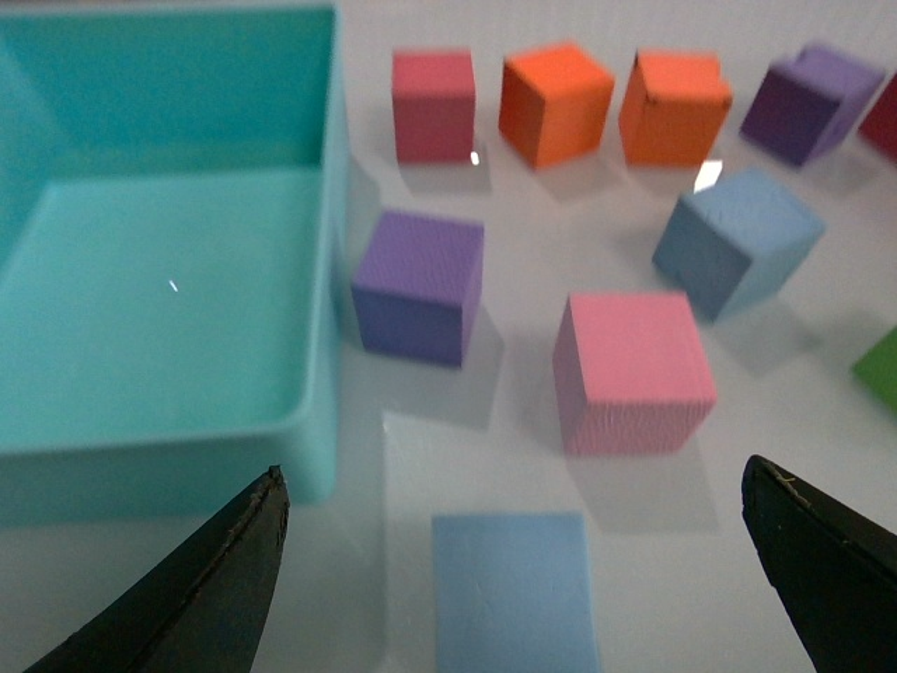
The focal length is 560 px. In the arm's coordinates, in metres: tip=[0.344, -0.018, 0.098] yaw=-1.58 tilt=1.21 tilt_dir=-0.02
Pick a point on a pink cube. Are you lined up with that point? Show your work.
Pink cube: pixel (634, 379)
Going straight down, the gripper lands at: (459, 620)
Gap right in the image ~ 0.079 m
Gap up in the image ~ 0.099 m
Image right, in the arm's axes = (cos(yaw), sin(yaw)) = (cos(-1.58), sin(-1.58)) = (-0.009, -1.000)
Image up, in the arm's axes = (-sin(yaw), cos(yaw)) = (1.000, -0.009)
Move = gap right * image right + gap up * image up = 0.079 * (-0.009, -1.000) + 0.099 * (1.000, -0.009) = (0.098, -0.080) m
Target = tip + move = (0.344, -0.018) + (0.098, -0.080) = (0.442, -0.098) m
Distance to move = sqrt(0.098**2 + (-0.080)**2) = 0.127 m
Lined up (within 0.02 m)? 0.127 >= 0.02, so no
